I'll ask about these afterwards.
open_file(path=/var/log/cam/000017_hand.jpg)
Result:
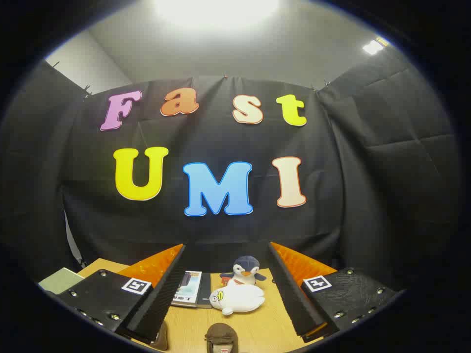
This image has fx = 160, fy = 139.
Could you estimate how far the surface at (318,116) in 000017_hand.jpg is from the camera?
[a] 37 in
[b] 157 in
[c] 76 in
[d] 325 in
a

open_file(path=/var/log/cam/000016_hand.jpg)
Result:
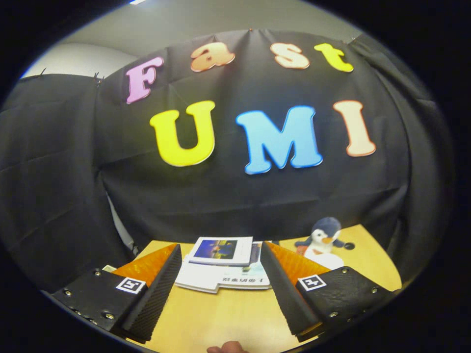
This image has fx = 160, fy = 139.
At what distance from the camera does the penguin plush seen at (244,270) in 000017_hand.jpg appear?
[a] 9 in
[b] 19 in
b

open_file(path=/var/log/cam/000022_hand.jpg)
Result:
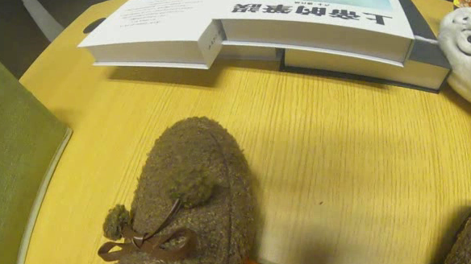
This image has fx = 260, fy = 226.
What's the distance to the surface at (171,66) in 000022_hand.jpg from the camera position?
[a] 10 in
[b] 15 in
a

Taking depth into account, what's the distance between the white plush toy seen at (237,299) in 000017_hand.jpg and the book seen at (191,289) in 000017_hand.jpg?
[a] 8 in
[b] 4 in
a

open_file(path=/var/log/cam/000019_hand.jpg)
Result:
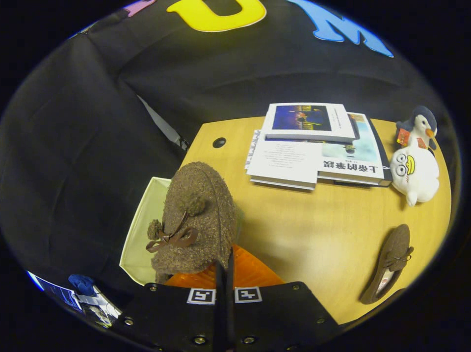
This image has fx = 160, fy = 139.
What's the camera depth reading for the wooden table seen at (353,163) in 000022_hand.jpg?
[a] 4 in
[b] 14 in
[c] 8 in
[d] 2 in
c

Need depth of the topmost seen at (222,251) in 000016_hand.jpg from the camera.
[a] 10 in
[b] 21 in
b

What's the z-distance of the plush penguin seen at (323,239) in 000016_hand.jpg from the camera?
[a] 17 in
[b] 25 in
a

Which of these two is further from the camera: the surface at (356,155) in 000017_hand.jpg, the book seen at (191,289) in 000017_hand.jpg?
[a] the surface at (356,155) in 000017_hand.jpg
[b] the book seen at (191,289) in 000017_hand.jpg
a

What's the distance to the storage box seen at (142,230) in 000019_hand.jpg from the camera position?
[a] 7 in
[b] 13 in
b

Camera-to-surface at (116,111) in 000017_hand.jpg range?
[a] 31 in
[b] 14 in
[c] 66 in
a

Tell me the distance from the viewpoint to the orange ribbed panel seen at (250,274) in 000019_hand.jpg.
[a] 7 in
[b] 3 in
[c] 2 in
b

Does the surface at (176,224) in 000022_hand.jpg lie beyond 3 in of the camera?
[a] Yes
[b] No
a

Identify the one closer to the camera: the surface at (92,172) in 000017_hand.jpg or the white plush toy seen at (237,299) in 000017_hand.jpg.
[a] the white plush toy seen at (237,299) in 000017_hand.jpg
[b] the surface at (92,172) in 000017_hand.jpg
a

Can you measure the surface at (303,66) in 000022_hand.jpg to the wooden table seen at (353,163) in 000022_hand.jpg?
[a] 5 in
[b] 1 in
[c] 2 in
a

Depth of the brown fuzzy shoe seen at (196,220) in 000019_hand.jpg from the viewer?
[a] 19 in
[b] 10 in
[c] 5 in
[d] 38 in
c

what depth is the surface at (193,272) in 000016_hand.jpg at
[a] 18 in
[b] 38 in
a

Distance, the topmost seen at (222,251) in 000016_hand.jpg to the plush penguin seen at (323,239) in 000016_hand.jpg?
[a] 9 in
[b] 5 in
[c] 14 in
c

